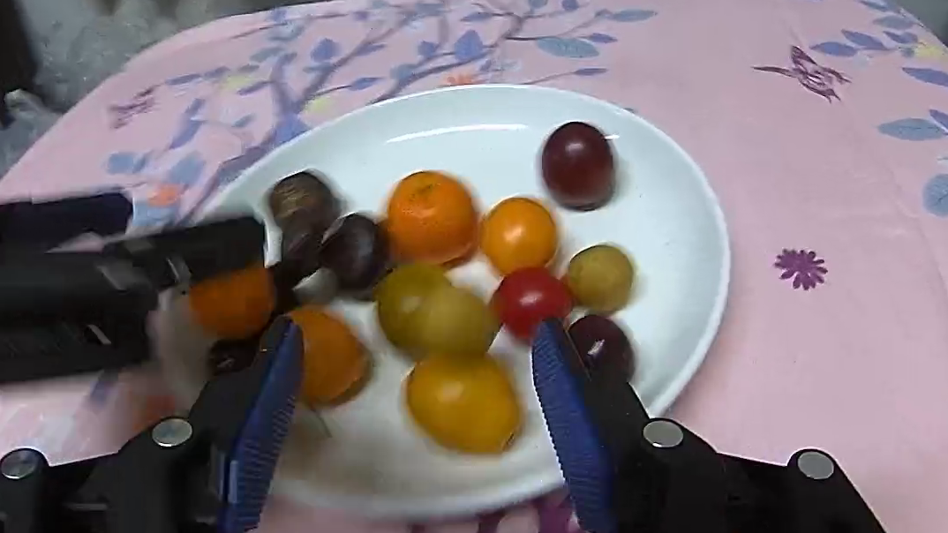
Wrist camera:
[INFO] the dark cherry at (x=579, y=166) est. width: 3.6 centimetres
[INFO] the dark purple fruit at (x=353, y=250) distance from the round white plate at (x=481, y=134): 12.1 centimetres
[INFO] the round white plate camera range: 31.9 centimetres
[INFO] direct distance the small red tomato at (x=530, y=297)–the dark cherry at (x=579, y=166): 8.1 centimetres
